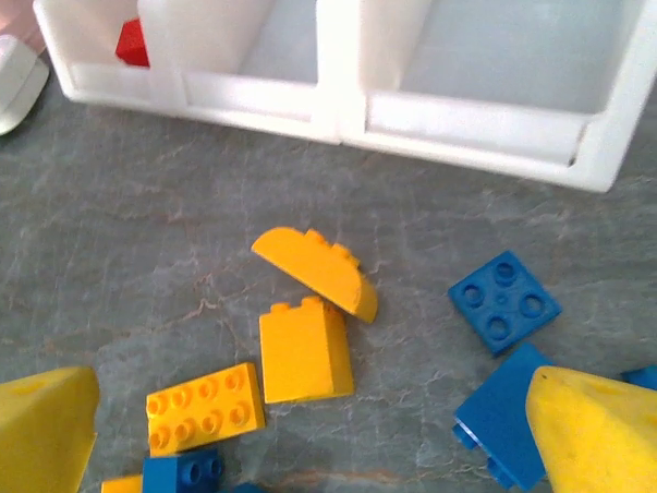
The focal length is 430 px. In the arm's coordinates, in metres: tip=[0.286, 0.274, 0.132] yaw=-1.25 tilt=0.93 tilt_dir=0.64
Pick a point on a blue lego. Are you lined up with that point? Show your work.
Blue lego: pixel (506, 304)
Where the gripper would land, going straight down: (414, 400)
Offset right in the picture ≈ 0.044 m
Offset up in the picture ≈ 0.035 m
Picture right, in the arm's axes = (cos(yaw), sin(yaw)) = (cos(-1.25), sin(-1.25)) = (0.315, -0.949)
Picture up, in the arm's axes = (-sin(yaw), cos(yaw)) = (0.949, 0.315)
Move = offset right * picture right + offset up * picture up = 0.044 * (0.315, -0.949) + 0.035 * (0.949, 0.315) = (0.047, -0.031) m
Goal = tip + move = (0.286, 0.274) + (0.047, -0.031) = (0.333, 0.243) m
Distance to move = sqrt(0.047^2 + (-0.031)^2) = 0.056 m
Lined up (within 0.02 m)? 0.056 >= 0.02, so no
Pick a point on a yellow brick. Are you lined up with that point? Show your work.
Yellow brick: pixel (217, 406)
Where the gripper would land, going straight down: (414, 400)
Offset right in the picture ≈ -0.096 m
Offset up in the picture ≈ -0.002 m
Picture right, in the arm's axes = (cos(yaw), sin(yaw)) = (cos(-1.25), sin(-1.25)) = (0.315, -0.949)
Picture up, in the arm's axes = (-sin(yaw), cos(yaw)) = (0.949, 0.315)
Move = offset right * picture right + offset up * picture up = -0.096 * (0.315, -0.949) + (-0.002) * (0.949, 0.315) = (-0.032, 0.090) m
Goal = tip + move = (0.286, 0.274) + (-0.032, 0.090) = (0.254, 0.364) m
Distance to move = sqrt((-0.032)^2 + 0.090^2) = 0.096 m
Lined up (within 0.02 m)? 0.096 >= 0.02, so no
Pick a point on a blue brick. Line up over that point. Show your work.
Blue brick: pixel (193, 471)
Where the gripper would land, going straight down: (414, 400)
Offset right in the picture ≈ -0.099 m
Offset up in the picture ≈ -0.029 m
Picture right, in the arm's axes = (cos(yaw), sin(yaw)) = (cos(-1.25), sin(-1.25)) = (0.315, -0.949)
Picture up, in the arm's axes = (-sin(yaw), cos(yaw)) = (0.949, 0.315)
Move = offset right * picture right + offset up * picture up = -0.099 * (0.315, -0.949) + (-0.029) * (0.949, 0.315) = (-0.059, 0.085) m
Goal = tip + move = (0.286, 0.274) + (-0.059, 0.085) = (0.227, 0.359) m
Distance to move = sqrt((-0.059)^2 + 0.085^2) = 0.103 m
Lined up before the move (within 0.02 m)? 0.103 >= 0.02, so no
